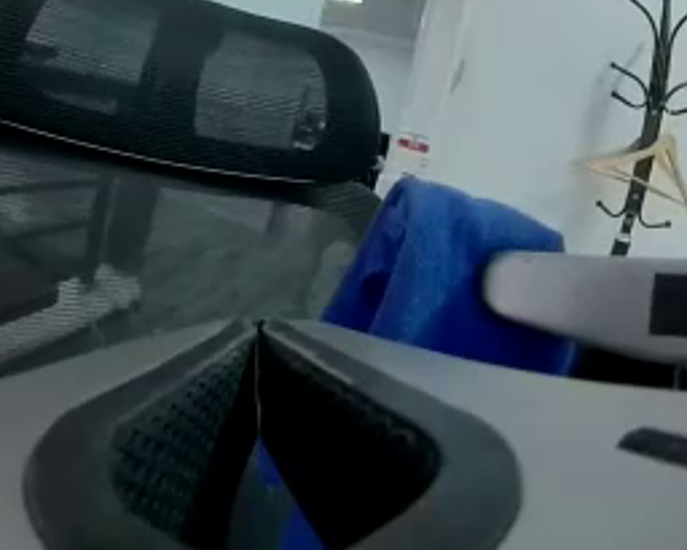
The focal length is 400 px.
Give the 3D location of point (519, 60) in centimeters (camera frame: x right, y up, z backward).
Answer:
(63.4, 67.9, -123.7)

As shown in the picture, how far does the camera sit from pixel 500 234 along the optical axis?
0.519 feet

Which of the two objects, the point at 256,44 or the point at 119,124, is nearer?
the point at 119,124

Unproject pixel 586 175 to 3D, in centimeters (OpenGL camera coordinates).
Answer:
(82.7, 28.0, -130.1)

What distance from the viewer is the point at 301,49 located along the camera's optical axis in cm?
33.4

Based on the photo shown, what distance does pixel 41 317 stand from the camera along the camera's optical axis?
11.13 inches

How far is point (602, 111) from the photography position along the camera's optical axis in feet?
4.05

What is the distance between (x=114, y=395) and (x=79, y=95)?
0.884 ft

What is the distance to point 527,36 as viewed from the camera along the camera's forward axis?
1205 mm

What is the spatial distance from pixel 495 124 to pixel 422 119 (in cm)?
184.9

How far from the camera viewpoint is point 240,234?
376 millimetres

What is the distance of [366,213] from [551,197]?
1.14m

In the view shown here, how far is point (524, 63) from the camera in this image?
4.051 feet

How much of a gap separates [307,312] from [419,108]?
2.95 m

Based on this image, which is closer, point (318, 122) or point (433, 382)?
point (433, 382)

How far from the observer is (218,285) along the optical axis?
1.233 ft

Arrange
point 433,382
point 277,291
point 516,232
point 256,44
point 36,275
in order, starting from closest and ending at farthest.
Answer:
point 433,382 → point 516,232 → point 36,275 → point 256,44 → point 277,291

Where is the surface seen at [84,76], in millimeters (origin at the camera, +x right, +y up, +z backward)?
(-192, 138, -235)

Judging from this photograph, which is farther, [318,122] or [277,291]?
[277,291]

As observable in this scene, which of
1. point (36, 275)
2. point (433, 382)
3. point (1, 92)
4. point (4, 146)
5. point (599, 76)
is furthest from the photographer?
point (599, 76)

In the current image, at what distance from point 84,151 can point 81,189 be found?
31mm

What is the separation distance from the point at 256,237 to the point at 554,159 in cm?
126.5

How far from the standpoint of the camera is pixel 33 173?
0.25 m
